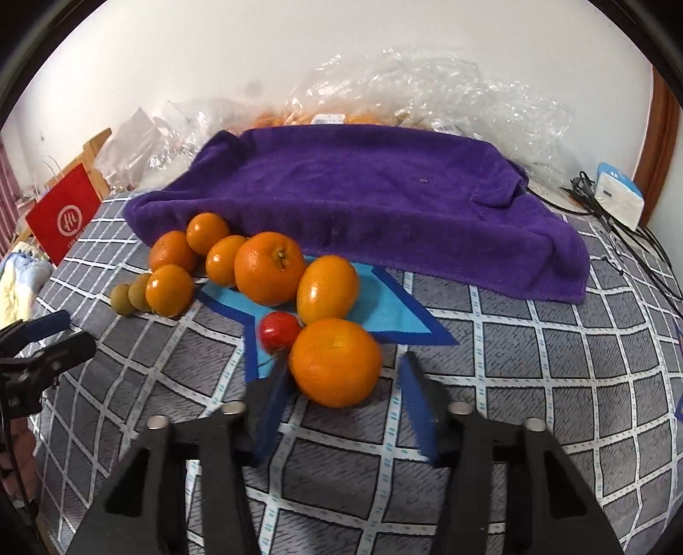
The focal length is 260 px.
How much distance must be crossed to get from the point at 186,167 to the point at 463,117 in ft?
1.333

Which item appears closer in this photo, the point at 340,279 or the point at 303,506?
the point at 303,506

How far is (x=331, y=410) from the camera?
109 mm

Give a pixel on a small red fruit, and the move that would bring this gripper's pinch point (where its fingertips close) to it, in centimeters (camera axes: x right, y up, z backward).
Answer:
(279, 331), offset (-3.3, 1.7, 0.8)

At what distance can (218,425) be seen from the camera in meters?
0.064

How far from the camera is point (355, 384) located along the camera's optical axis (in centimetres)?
9.9

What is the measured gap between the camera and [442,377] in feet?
0.387

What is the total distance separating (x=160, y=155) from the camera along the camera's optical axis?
0.297 m

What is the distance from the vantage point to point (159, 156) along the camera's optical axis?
29.6 centimetres

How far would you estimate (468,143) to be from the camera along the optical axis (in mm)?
253

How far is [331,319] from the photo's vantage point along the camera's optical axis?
0.117 meters

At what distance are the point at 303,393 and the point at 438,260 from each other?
0.354 feet

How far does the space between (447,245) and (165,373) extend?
179mm

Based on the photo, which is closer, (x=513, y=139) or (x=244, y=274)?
(x=244, y=274)

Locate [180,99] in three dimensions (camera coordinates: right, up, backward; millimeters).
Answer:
(-409, 472, -421)

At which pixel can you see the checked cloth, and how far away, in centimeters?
[533, 384], 10.7 centimeters

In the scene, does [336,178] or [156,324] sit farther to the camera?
[336,178]

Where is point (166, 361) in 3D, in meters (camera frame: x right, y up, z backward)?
(-0.104, -0.041, -0.122)

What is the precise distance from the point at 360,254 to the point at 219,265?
89 millimetres
